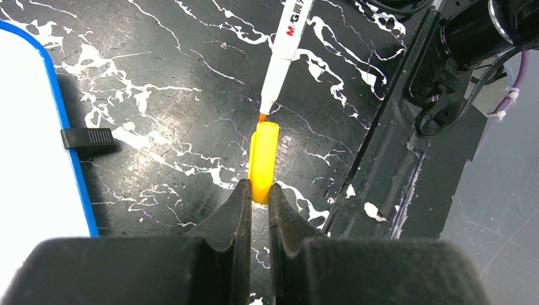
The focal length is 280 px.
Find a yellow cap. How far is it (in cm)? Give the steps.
Pixel: (264, 138)
Edge pixels: (257, 202), (266, 121)
Span in the image = sqrt((266 - 257)^2 + (202 - 121)^2) = 81 px
Physical span: about 4.1 cm
Depth = focal length * physical span / span in the image = 280 * 4.1 / 81 = 14.2 cm
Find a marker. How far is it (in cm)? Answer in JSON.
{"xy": [283, 44], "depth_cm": 11.1}
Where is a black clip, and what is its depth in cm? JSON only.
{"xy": [90, 140], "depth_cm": 18.0}
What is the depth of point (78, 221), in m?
0.17
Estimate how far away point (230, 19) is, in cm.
25.2
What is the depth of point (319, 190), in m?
0.25
